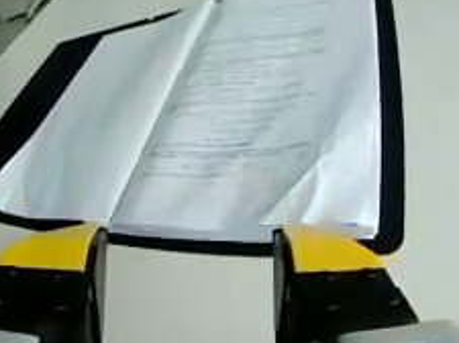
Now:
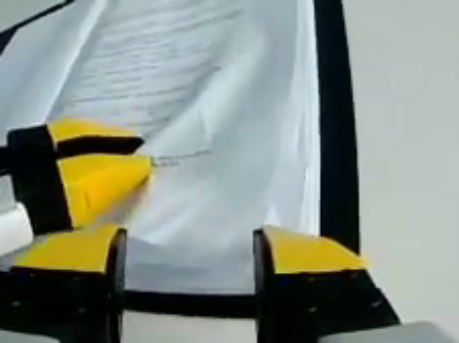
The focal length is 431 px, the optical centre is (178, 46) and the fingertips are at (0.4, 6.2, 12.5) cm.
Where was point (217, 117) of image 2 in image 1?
[309, 127]
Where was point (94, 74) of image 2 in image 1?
[200, 84]
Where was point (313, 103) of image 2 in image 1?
[377, 128]
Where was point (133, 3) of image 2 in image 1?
[229, 30]
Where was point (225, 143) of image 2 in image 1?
[314, 154]
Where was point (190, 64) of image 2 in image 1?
[284, 83]
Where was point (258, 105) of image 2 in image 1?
[339, 121]
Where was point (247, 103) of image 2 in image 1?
[331, 119]
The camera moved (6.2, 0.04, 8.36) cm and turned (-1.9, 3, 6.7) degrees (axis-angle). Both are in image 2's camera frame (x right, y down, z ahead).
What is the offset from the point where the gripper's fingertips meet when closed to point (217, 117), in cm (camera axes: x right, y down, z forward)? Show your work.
Same point in image 1: (309, 127)
Lens distortion: too large to triangulate
Depth ≈ 20.3 cm
Right of the camera = (x − centre x) × depth ÷ focal length = (217 − 178) × 20.3 ÷ 431 = 1.8 cm
Down from the camera = (y − centre y) × depth ÷ focal length = (117 − 46) × 20.3 ÷ 431 = 3.3 cm
From the fingertips = (right, down, depth) − fingertips = (1.8, 3.3, 20.3) − (0.4, 6.2, 12.5) = (1.4, -2.9, 7.8) cm
Between the fingers? no
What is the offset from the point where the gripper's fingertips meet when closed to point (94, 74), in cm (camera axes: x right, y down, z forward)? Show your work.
Same point in image 1: (200, 84)
Lens distortion: small
With the camera's turn undone = (200, 84) rotated by (1.9, -3, -6.7) degrees = (181, 68)
Parallax in x = 181 − 94 = 87 px
Pixels from centre = 181 − 178 = 3 px
Depth = (focal length × move right − pixels from centre × move ahead) ÷ parallax = (431 × 6.2 − 3 × 8.36) ÷ 87 = (2672.2 − 25.08) ÷ 87 = 2647.12 ÷ 87 = 30.4 cm
Right of the camera = (x − centre x) × depth ÷ focal length = (94 − 178) × 30.4 ÷ 431 = -5.9 cm
Down from the camera = (y − centre y) × depth ÷ focal length = (74 − 46) × 30.4 ÷ 431 = 2.0 cm
From the fingertips = (right, down, depth) − fingertips = (-5.9, 2.0, 30.4) − (0.4, 6.2, 12.5) = (-6.3, -4.2, 17.9) cm
Between the fingers? no
